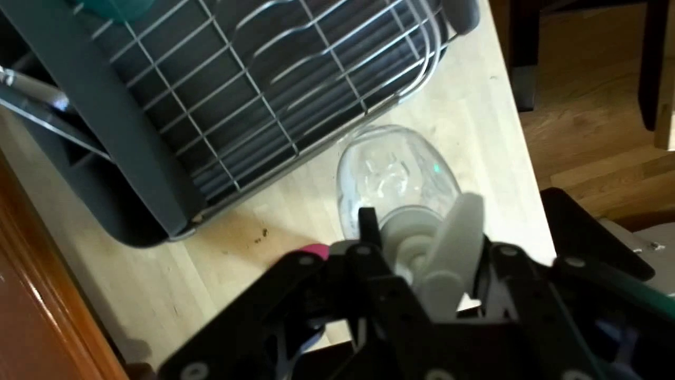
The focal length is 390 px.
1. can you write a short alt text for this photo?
a view from above of a robot gripper over a clear glass object beside a dish rack on a light wooden surface.
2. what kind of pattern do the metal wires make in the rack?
the wires cross each other to make a grid.
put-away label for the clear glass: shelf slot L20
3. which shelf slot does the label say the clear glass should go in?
the label says it goes in shelf slot L20.
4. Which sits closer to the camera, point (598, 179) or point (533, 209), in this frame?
point (533, 209)
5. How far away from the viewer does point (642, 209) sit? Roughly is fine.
1347 millimetres
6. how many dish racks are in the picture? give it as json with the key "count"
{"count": 1}
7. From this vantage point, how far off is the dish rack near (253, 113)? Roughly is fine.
438 millimetres
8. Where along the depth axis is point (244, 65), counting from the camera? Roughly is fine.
424 millimetres
